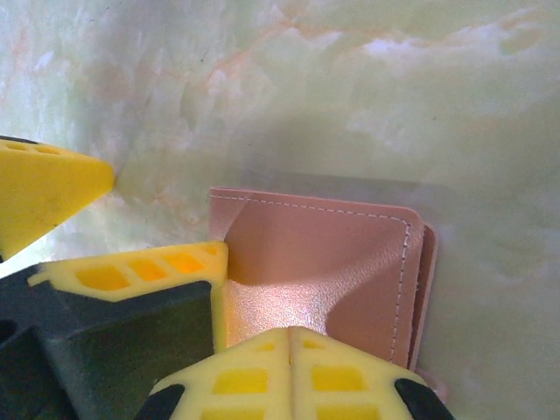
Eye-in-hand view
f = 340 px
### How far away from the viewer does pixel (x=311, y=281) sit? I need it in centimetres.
10.5 cm.

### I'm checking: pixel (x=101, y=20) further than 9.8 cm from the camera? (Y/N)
Y.

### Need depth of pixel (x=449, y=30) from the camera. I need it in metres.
0.086 m.

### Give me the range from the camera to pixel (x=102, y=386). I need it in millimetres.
69 mm.

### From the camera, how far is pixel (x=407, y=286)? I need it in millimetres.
89 mm.

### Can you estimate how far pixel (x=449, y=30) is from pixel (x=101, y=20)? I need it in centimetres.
17.8 cm.

